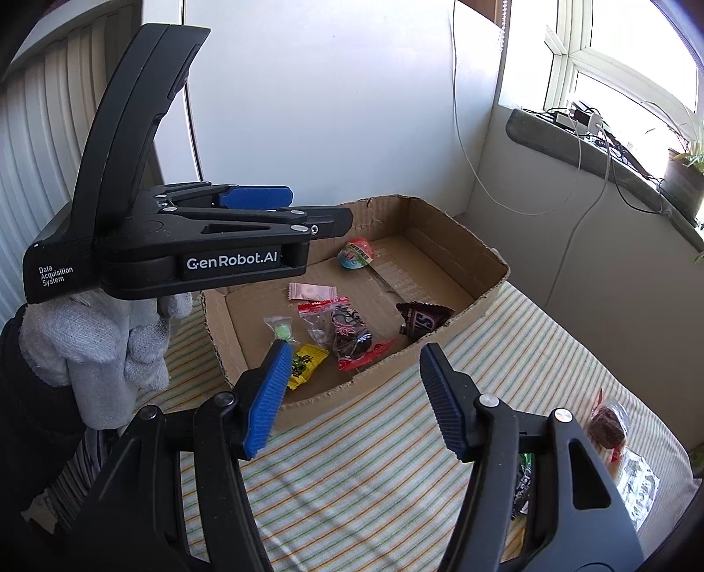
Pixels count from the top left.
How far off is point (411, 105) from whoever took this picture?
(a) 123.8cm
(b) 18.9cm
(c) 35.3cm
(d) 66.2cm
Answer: (c)
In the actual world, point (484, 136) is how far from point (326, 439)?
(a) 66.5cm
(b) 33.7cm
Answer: (a)
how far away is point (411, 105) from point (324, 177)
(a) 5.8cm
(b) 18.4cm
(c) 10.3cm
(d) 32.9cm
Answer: (b)
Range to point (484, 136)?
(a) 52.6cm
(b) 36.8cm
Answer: (a)
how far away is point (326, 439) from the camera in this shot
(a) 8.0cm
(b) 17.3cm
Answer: (b)
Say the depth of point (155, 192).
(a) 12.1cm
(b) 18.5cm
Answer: (a)
